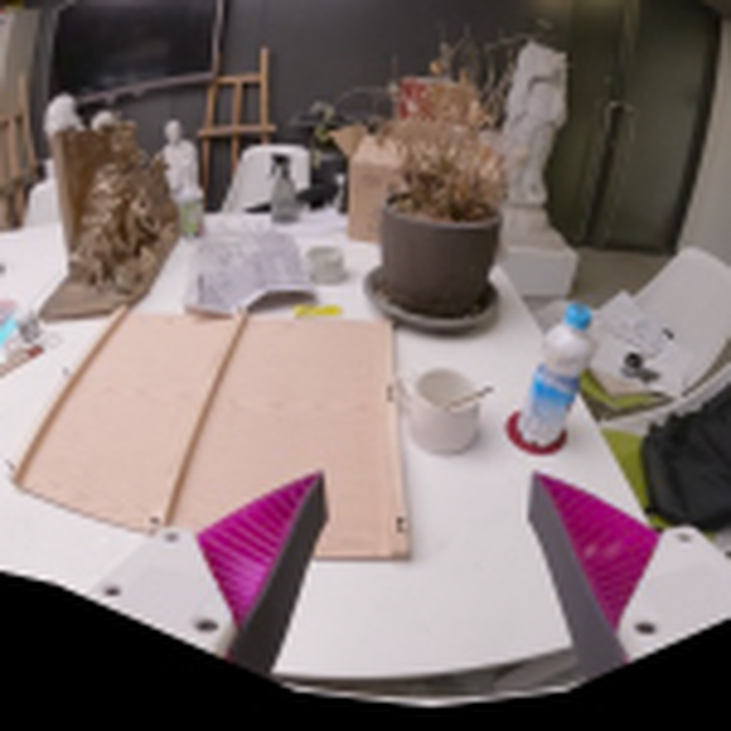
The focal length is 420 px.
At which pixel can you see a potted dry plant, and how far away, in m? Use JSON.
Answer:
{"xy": [442, 239], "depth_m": 0.667}

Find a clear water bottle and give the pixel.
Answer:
(554, 375)

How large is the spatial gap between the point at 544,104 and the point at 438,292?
1.918 m

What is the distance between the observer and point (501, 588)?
1.269ft

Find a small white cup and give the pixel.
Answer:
[452, 409]

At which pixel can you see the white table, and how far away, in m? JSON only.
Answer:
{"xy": [423, 549], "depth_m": 0.432}

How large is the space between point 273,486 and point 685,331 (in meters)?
1.374

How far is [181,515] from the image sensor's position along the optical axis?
44.4cm

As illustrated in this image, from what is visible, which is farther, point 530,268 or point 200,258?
point 530,268

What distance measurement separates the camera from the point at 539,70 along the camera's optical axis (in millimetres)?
1747

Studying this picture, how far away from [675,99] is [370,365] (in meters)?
3.755

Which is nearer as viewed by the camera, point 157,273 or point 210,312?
point 210,312

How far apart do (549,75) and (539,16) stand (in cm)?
77.4

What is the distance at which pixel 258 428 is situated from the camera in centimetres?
56.5

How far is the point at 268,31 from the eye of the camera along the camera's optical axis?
1942 millimetres

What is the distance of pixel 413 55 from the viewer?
2108mm

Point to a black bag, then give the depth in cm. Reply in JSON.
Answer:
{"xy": [728, 452], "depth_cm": 65.8}

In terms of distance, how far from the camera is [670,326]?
3.954ft

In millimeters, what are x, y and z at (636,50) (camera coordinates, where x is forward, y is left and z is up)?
(2077, -2033, 2454)

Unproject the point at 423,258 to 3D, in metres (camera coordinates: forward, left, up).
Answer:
(0.699, -0.096, 0.181)

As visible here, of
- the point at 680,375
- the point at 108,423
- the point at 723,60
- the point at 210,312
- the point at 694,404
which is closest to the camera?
the point at 108,423

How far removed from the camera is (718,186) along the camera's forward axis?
2501 mm
